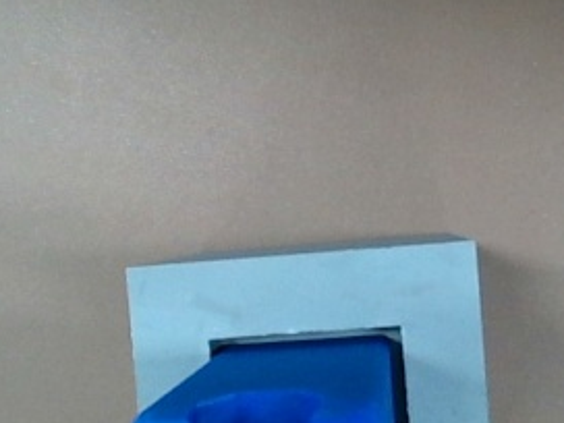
**How far is the spot at pixel [81, 19] from where the picture was taken in centimetres? Roughly is fine. Answer in a sentence.**
Along the camera's viewing axis, the spot at pixel [81, 19] is 29 cm out.

**Tell me if the spot at pixel [113, 162] is nearer to the camera than 60 cm.**
Yes

**which one is more distant the spot at pixel [266, 117] or the spot at pixel [334, 264]
Answer in a sentence.**
Of the pair the spot at pixel [266, 117] and the spot at pixel [334, 264], the one farther out is the spot at pixel [266, 117].

**Estimate the distance from the camera to the spot at pixel [106, 415]. Measure in centimetres. Roughly is fine. Answer in a sentence.**
The spot at pixel [106, 415] appears at a camera distance of 29 cm.

**Between the spot at pixel [98, 59] and the spot at pixel [272, 144], what's the distance in centimetres? Roughly is fine. Answer in a sentence.**
A string stretched from the spot at pixel [98, 59] to the spot at pixel [272, 144] would measure 7 cm.

